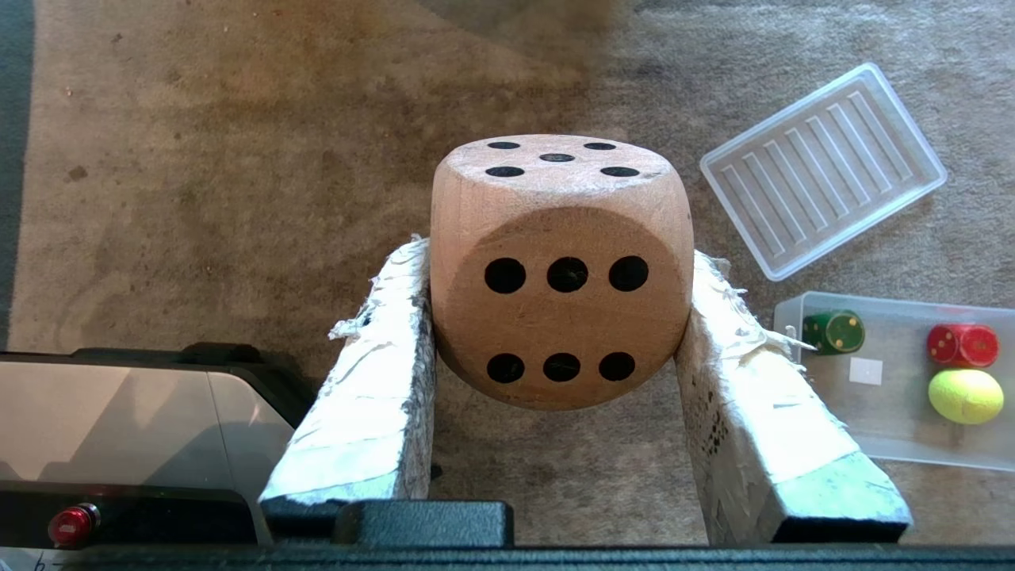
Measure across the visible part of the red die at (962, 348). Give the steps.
Real size: about 5.1 cm
Edges: (962, 367), (964, 325)
Size in pixels = sqrt((964 - 962)^2 + (367 - 325)^2) = 42 px
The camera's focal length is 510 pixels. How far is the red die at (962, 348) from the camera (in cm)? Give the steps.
Distance from the camera = focal length * real size / size in pixels = 510 * 5.1 / 42 = 61.9 cm
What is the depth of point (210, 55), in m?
0.681
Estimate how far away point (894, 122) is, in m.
0.667
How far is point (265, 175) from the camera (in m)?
0.670
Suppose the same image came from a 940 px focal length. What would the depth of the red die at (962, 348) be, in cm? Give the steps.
Distance from the camera = focal length * real size / size in pixels = 940 * 5.1 / 42 = 114.1 cm
